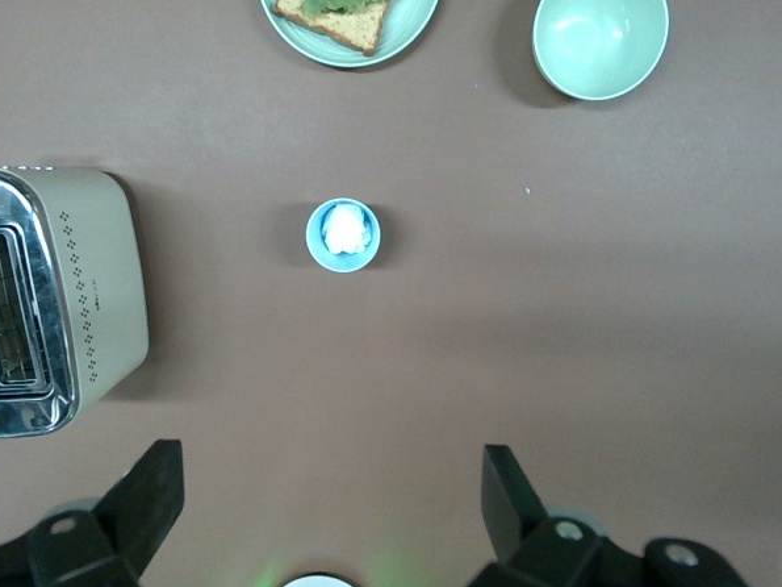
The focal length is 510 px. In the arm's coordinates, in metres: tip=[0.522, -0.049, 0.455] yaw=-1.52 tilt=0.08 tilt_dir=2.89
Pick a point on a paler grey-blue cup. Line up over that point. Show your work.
Paler grey-blue cup: at (345, 234)
Spot straight below the gripper: (366, 267)
Gap right in the image ≈ -0.022 m
Gap up in the image ≈ 0.043 m
Image right, in the arm's axes = (cos(yaw), sin(yaw)) = (cos(-1.52), sin(-1.52)) = (0.051, -0.999)
Image up, in the arm's axes = (-sin(yaw), cos(yaw)) = (0.999, 0.051)
Move = gap right × image right + gap up × image up = -0.022 × (0.051, -0.999) + 0.043 × (0.999, 0.051) = (0.042, 0.024) m
Target = tip + move = (0.522, -0.049) + (0.042, 0.024) = (0.564, -0.025) m
Distance to move = √(0.042² + 0.024²) = 0.048 m
Lined up before moving (within 0.02 m)? 0.048 ≥ 0.02, so no
